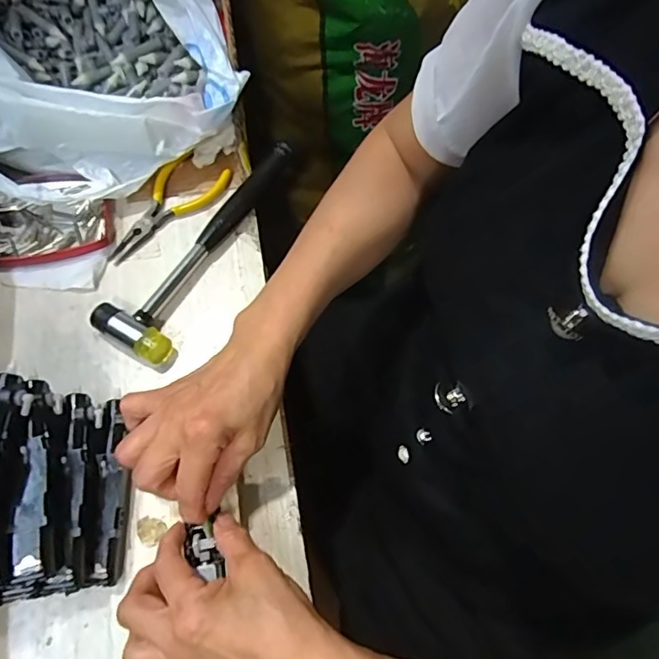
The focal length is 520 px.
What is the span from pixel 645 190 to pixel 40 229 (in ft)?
1.46

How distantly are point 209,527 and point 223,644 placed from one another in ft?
0.27

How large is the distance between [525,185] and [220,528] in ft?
0.84

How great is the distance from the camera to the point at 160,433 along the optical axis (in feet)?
1.01

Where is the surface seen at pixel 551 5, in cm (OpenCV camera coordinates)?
(9.5, -13.8, 22.1)

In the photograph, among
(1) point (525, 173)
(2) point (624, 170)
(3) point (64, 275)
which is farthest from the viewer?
(3) point (64, 275)

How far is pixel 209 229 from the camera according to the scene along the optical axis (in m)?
0.44

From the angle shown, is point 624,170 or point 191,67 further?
point 191,67

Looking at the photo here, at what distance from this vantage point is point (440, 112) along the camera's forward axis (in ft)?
1.04

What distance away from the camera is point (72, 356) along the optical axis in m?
0.40

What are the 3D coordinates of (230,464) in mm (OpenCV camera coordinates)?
(-60, 83, 317)

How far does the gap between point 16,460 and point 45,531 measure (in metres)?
0.05

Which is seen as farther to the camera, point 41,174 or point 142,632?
point 41,174

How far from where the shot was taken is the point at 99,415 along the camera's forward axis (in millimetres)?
355

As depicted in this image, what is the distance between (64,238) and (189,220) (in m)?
0.10

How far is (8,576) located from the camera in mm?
292

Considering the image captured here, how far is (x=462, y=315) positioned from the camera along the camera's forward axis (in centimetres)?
27.8

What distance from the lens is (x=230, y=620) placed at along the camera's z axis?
0.26 meters

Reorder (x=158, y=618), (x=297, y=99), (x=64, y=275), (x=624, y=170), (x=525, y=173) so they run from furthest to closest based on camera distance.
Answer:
(x=297, y=99) → (x=64, y=275) → (x=158, y=618) → (x=525, y=173) → (x=624, y=170)

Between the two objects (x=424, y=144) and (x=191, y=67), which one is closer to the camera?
(x=424, y=144)

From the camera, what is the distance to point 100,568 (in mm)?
327

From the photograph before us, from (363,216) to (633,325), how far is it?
0.21 meters

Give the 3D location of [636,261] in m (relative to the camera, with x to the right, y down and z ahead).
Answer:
(0.126, -0.028, 0.213)
